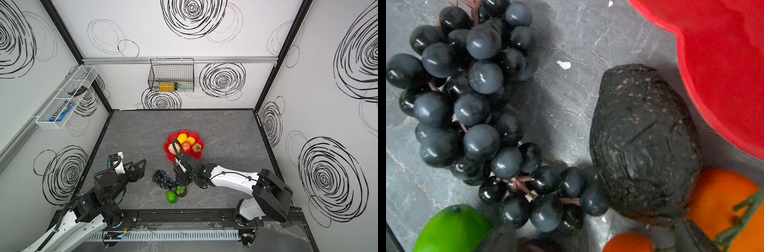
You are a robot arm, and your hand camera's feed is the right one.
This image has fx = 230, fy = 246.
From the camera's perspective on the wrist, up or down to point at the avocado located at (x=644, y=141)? The answer is up.
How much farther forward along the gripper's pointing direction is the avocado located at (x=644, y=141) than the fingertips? About 2.2 cm.
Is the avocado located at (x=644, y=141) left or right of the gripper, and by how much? 2.3 cm to the right.
